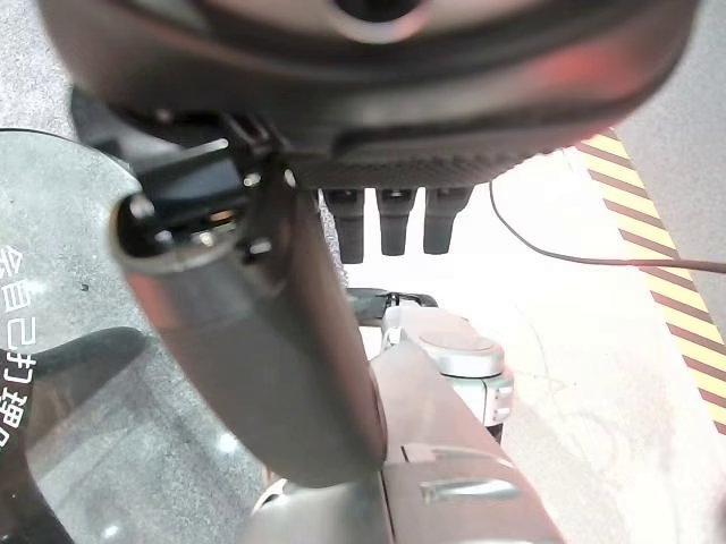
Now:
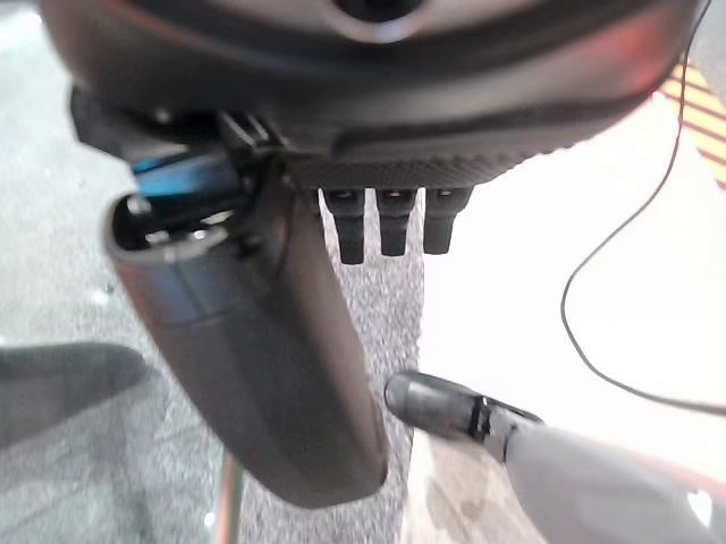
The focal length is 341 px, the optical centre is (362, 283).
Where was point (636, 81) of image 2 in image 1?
on the gripper
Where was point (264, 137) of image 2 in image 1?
on the gripper
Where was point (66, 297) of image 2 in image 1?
[50, 303]
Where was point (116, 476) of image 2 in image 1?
[154, 414]
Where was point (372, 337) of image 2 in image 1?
hidden
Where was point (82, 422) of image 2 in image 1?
[111, 388]
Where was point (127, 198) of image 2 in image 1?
on the gripper
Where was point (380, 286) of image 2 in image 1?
hidden
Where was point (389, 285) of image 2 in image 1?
hidden
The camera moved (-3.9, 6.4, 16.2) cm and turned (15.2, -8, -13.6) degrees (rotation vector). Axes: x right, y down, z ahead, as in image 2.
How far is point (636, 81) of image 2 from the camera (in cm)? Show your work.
In image 1: it moves with the camera, so can't triangulate
Estimated depth ≈ 4.6 cm
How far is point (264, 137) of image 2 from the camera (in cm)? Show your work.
In image 1: it moves with the camera, so can't triangulate
Estimated depth ≈ 5.0 cm
